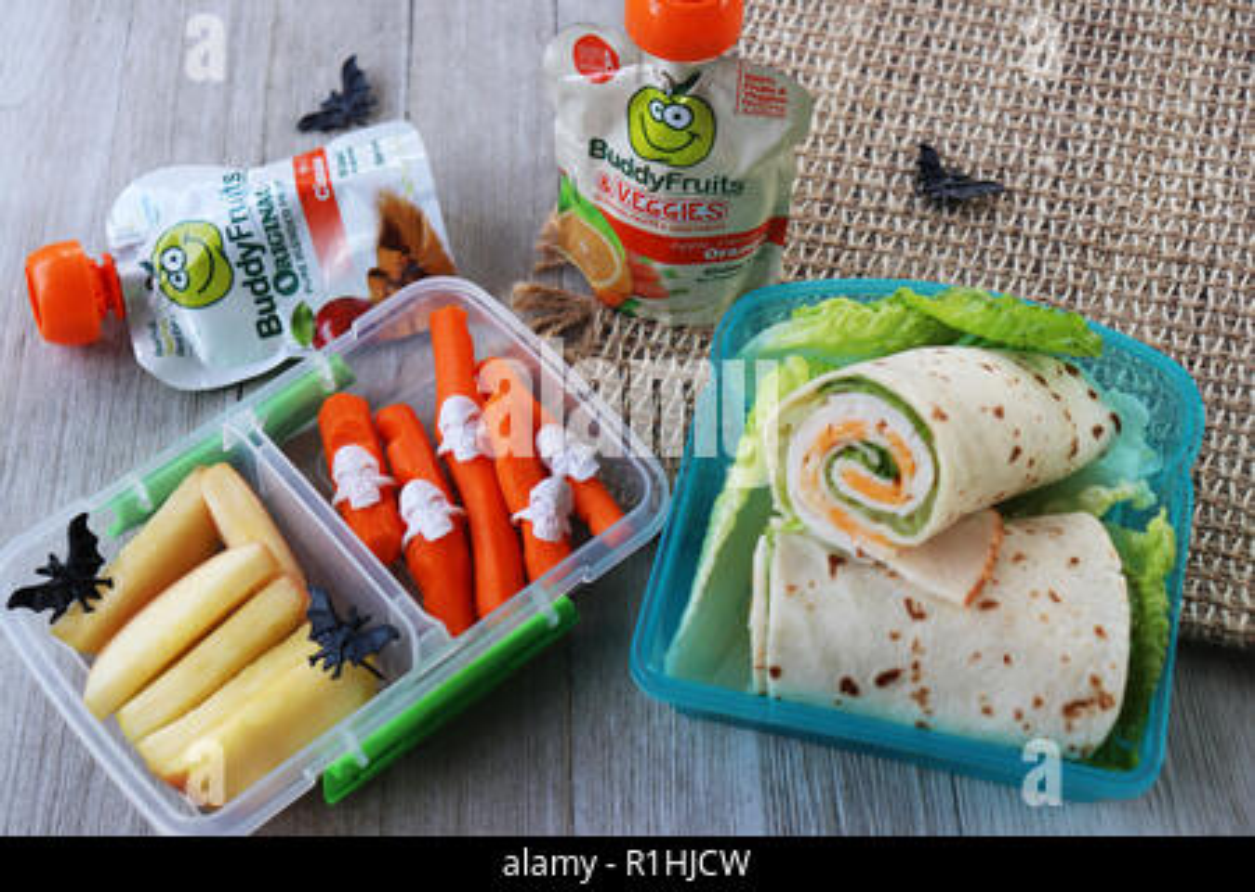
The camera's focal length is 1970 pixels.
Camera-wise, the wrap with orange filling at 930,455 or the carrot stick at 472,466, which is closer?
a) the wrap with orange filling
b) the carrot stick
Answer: a) the wrap with orange filling
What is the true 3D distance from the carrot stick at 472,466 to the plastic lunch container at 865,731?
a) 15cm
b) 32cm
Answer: a) 15cm
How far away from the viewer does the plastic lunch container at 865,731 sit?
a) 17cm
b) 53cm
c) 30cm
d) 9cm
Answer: b) 53cm
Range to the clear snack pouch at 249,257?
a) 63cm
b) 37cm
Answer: a) 63cm
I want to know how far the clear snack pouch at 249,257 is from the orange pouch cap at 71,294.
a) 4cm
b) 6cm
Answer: b) 6cm
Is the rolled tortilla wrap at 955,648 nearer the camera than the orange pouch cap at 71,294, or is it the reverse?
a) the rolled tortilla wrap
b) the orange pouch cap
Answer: a) the rolled tortilla wrap
